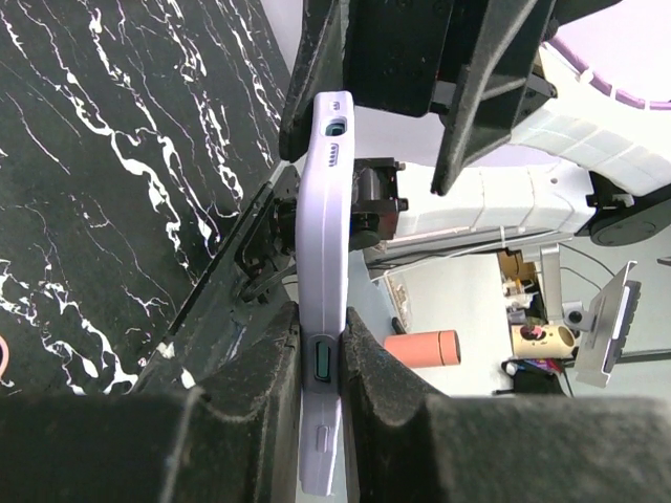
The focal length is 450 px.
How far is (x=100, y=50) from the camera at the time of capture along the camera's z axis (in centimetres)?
32.3

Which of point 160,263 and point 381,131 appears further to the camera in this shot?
point 381,131

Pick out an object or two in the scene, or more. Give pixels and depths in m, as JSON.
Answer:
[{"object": "lilac case", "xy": [322, 231], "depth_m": 0.100}]

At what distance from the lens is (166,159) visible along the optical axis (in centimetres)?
37.2

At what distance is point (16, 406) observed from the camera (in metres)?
0.033

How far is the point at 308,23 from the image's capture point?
152mm

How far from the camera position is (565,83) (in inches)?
12.86

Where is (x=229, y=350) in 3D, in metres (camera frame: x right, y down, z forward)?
(-0.097, 0.090, 0.410)

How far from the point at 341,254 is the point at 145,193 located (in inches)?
11.21

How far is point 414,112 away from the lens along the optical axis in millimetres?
209

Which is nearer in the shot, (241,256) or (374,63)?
(374,63)

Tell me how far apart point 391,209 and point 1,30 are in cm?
32.2

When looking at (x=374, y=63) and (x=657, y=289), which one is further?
(x=657, y=289)

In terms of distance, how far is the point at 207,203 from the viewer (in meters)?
0.414

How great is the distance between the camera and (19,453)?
30 mm

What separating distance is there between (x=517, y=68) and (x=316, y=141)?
11.2 centimetres

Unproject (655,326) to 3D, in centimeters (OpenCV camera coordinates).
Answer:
(207.5, 48.6, 293.9)

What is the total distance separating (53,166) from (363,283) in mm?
578
